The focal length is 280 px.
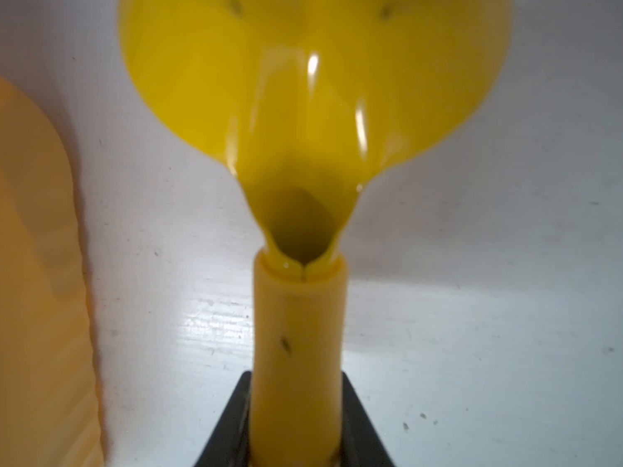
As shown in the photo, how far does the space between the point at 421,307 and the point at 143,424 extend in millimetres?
155

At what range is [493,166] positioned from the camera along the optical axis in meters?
0.12

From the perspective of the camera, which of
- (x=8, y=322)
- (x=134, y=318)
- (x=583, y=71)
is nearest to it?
(x=8, y=322)

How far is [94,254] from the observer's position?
0.12 metres

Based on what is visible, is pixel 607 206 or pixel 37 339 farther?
pixel 607 206

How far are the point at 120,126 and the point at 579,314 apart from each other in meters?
0.21

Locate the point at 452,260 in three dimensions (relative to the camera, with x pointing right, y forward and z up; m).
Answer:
(0.059, 0.124, -0.010)

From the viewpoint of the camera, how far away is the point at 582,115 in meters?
0.11

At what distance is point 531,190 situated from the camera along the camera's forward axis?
117mm

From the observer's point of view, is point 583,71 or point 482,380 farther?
point 482,380

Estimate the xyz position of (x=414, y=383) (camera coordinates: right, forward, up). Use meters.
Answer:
(0.048, 0.139, -0.066)

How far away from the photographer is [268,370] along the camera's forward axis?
6.7 cm

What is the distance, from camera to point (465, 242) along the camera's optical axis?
0.401ft

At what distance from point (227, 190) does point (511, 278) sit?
0.12 metres

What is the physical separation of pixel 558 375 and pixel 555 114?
0.349 feet

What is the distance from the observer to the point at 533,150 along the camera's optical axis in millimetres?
113

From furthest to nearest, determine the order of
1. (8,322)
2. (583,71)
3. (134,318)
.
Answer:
(134,318) → (583,71) → (8,322)

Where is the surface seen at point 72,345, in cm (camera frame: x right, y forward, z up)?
(-10.4, 11.4, -4.5)

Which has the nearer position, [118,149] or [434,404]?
[118,149]

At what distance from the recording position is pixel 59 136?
107 mm

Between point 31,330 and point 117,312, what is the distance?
3.6cm

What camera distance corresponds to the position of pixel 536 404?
141 millimetres

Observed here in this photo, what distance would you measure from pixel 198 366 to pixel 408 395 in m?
0.10
